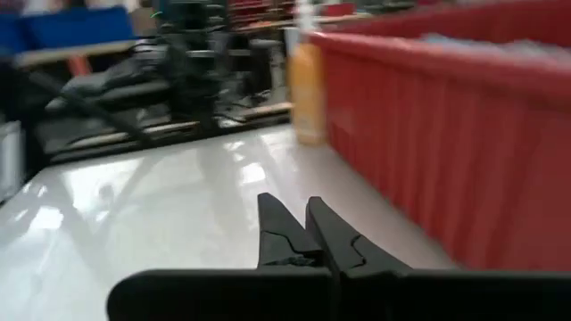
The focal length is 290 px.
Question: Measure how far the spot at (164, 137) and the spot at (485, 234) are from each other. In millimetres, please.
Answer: 666mm.

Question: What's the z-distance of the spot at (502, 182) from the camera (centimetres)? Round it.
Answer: 22cm.

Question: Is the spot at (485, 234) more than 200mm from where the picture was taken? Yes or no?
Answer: Yes.

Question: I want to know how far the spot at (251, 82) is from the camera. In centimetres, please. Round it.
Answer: 52cm.

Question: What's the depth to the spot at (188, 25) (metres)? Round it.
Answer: 0.52m.

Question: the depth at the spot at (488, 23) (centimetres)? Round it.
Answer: 52cm.

